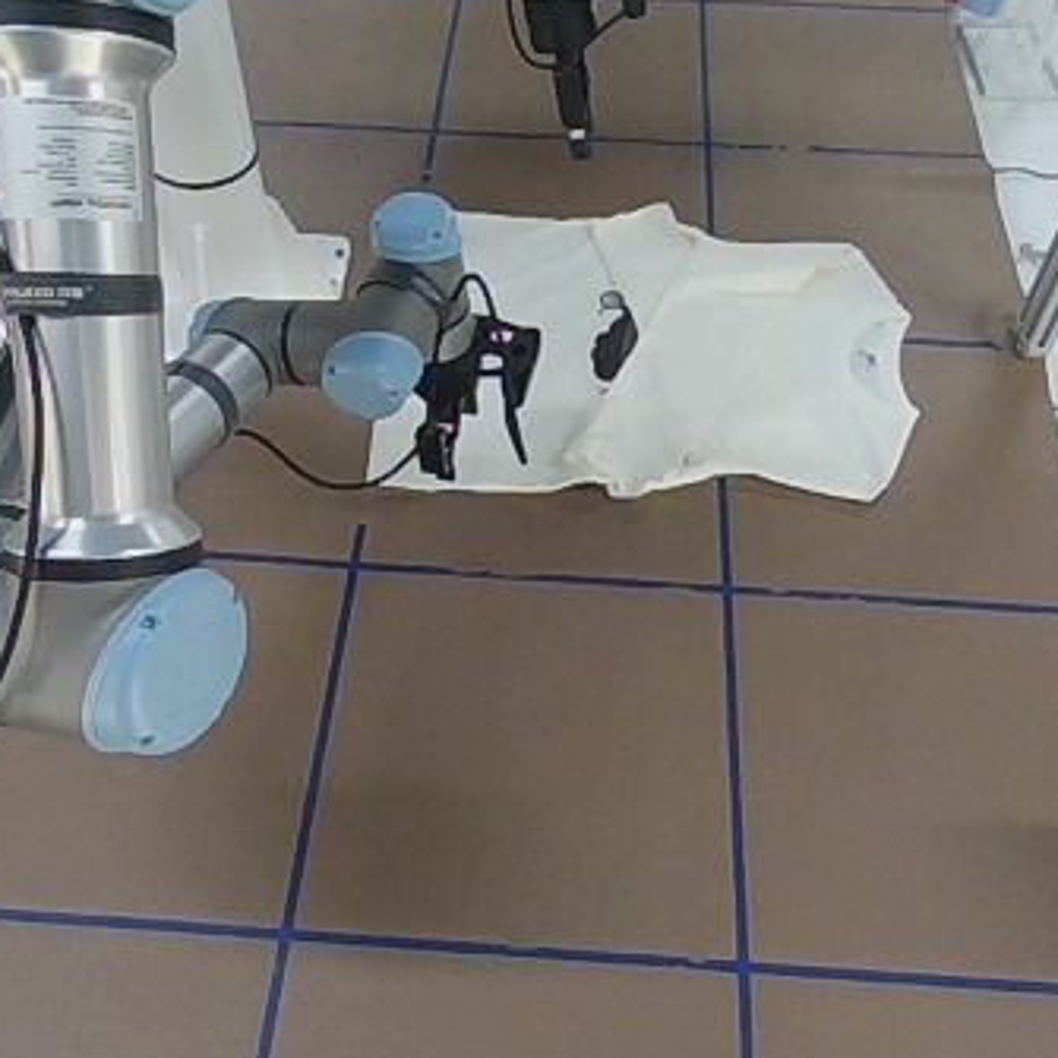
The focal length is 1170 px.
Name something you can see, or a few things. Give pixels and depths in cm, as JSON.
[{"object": "clear acrylic rack", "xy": [1018, 52], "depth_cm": 197.6}]
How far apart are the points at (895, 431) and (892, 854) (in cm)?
53.0
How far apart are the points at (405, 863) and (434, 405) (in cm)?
44.6
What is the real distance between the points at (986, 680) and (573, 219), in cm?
82.7
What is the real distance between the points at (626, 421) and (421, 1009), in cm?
70.0
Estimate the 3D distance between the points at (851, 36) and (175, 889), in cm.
166.6
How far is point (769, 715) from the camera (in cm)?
114.7
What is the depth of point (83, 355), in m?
0.651
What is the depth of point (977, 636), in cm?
119.8
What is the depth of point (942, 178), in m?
1.637
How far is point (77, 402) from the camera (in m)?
0.658
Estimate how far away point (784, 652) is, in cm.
119.0
